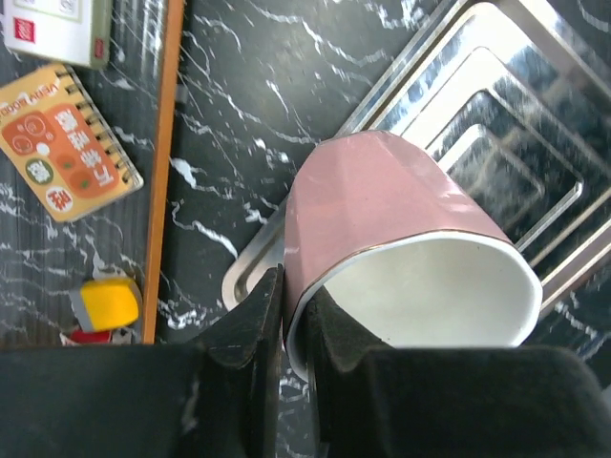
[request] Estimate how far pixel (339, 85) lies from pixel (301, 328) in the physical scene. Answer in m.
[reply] About 0.230 m
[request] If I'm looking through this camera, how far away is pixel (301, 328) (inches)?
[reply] About 4.6 in
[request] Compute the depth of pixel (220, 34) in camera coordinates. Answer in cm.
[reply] About 28.2 cm
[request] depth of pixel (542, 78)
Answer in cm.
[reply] About 29.0 cm
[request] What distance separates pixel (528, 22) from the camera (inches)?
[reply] About 10.8 in
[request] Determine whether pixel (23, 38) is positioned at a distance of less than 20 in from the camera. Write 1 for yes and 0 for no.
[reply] 1
